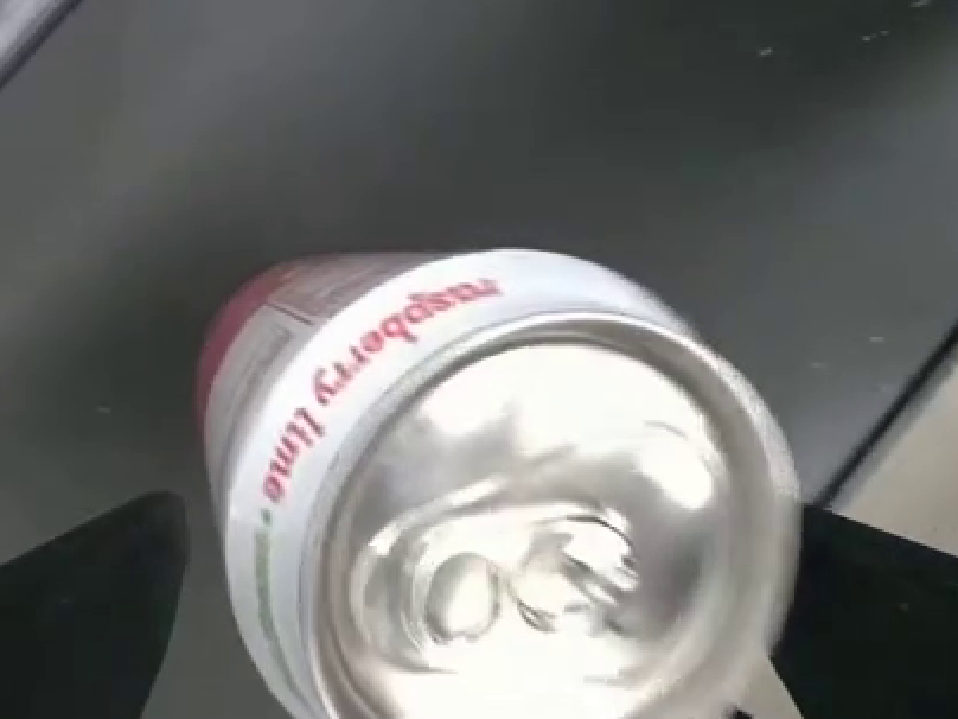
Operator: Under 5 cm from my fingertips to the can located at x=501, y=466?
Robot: Yes
